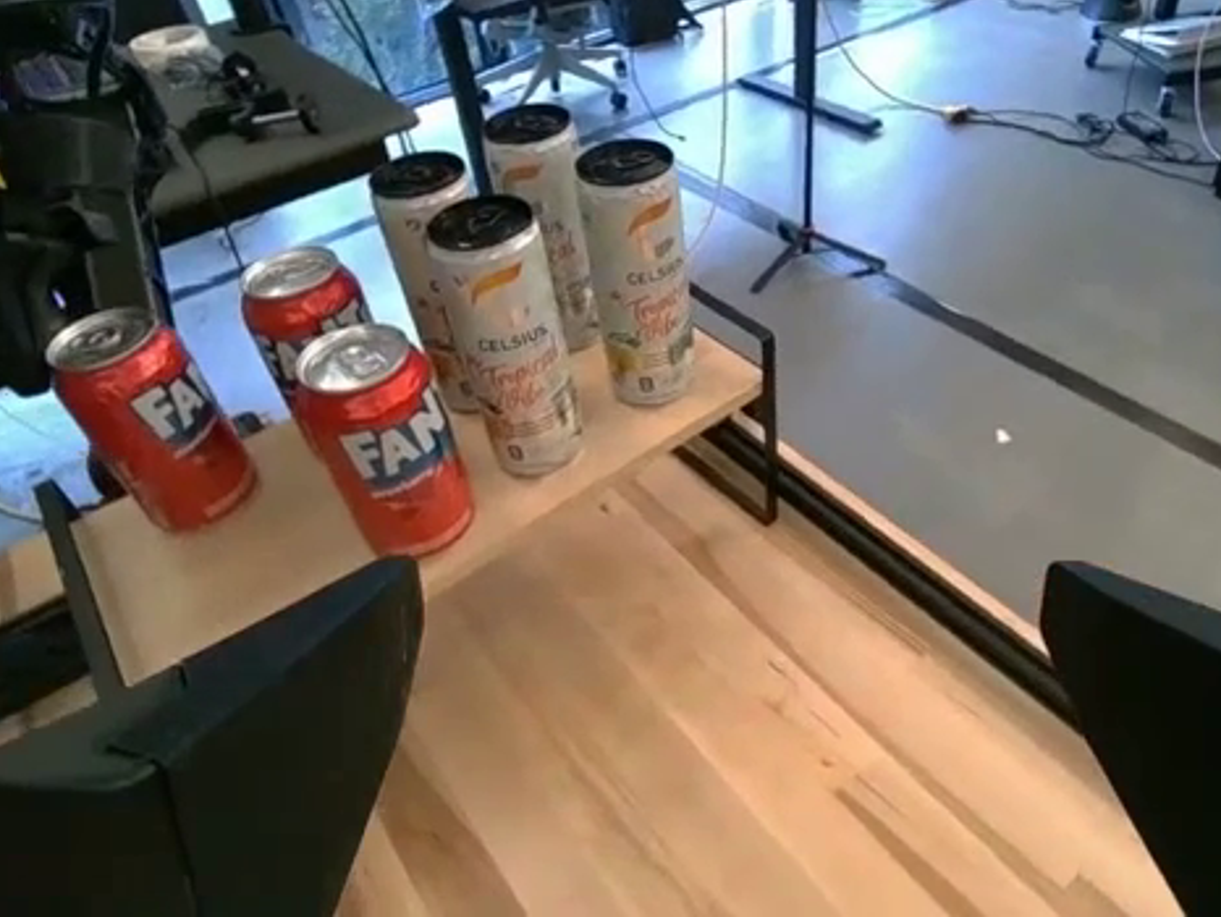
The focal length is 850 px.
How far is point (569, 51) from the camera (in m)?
3.57
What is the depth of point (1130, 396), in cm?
200.0
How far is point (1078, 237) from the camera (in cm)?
253.7
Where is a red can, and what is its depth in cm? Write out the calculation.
Location: (137, 396)
Endpoints: (86, 317), (215, 517)
Size in the image = √((215 − 86)² + (517 − 317)²) = 238 px
Physical size ≈ 13.0 cm
Distance from the camera = focal length × physical size ÷ size in the image = 850 × 13.0 ÷ 238 = 46.4 cm
